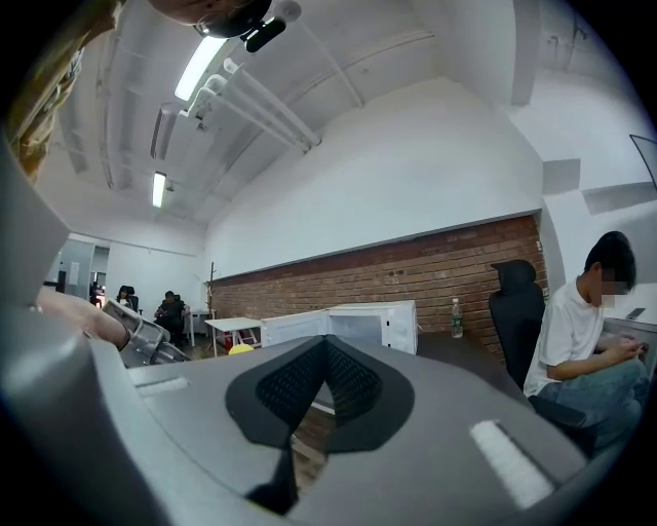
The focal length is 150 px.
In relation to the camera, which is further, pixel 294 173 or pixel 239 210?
pixel 239 210

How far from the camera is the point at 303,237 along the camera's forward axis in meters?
1.49

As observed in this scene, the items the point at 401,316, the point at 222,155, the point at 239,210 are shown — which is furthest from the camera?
the point at 239,210

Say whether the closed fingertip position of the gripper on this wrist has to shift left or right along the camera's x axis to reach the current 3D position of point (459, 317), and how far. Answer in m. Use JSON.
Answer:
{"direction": "right", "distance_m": 0.759}

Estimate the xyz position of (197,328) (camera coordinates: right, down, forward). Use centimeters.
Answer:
(-344.1, 175.5, 314.8)

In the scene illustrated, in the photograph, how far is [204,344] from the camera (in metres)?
2.56

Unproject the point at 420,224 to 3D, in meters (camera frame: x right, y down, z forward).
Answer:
(0.593, -0.239, 0.909)

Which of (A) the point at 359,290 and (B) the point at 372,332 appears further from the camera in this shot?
(A) the point at 359,290

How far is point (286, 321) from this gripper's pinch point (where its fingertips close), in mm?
567

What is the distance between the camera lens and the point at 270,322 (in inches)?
21.83

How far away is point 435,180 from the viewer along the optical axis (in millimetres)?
864

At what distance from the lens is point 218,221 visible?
3336mm

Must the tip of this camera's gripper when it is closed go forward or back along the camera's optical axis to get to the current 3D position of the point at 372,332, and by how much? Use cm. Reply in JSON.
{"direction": "forward", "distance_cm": 62.7}

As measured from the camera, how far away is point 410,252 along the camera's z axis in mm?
1044

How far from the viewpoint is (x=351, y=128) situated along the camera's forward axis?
133.2 cm

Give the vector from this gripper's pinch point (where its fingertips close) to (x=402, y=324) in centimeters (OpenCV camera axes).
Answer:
(30.7, 20.3, 46.3)

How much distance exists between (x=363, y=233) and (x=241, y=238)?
6.765 feet

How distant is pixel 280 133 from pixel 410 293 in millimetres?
2054

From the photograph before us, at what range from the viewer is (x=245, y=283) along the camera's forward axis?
2325 millimetres

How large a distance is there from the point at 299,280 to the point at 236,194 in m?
2.58

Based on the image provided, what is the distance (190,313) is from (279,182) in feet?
10.62

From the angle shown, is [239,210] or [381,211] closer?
[381,211]

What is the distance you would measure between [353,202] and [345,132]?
92.0 centimetres

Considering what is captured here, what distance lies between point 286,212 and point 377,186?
1.04 metres

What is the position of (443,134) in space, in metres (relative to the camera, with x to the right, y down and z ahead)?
(0.880, -0.976, 0.821)

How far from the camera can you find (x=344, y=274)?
4.370 feet

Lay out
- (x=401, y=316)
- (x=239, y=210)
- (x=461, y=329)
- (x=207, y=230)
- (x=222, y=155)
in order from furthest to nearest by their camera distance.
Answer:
(x=207, y=230) → (x=239, y=210) → (x=222, y=155) → (x=461, y=329) → (x=401, y=316)
